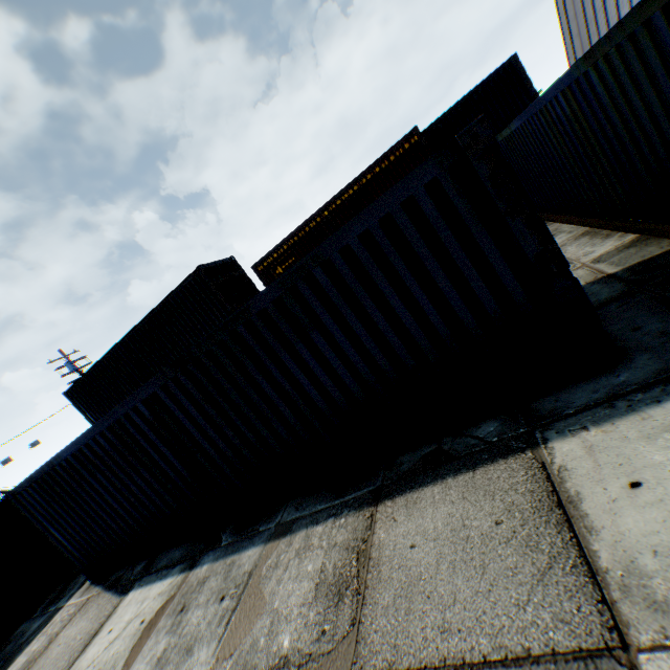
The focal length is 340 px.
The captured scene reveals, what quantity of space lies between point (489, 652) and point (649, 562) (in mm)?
1189

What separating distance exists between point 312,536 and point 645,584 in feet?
11.4

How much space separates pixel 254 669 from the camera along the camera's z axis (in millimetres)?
3283

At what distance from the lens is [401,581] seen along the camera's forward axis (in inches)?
122

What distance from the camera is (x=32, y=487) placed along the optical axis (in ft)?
25.6

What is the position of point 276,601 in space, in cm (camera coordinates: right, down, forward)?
(-67, 308, 388)

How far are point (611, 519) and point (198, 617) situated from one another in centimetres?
505

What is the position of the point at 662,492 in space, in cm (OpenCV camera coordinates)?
(235, 113, 241)

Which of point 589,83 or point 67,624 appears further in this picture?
point 67,624

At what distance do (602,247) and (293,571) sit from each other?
25.0 feet

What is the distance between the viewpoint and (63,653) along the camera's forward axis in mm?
6098

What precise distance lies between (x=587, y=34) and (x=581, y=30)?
3.78 ft

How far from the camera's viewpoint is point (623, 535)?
2.34 metres

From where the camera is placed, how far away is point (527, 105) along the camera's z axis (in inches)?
683

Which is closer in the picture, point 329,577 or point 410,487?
point 329,577

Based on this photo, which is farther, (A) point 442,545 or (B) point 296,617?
(B) point 296,617

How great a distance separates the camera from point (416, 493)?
395cm

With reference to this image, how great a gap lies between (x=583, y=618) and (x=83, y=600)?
10.2 meters

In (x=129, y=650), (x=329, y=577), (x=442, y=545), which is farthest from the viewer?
(x=129, y=650)

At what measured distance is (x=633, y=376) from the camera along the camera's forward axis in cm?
343

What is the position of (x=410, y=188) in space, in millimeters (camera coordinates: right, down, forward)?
(827, -1590, 3648)

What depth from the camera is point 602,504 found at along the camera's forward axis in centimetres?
259

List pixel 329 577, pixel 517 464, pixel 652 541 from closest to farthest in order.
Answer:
pixel 652 541 → pixel 517 464 → pixel 329 577
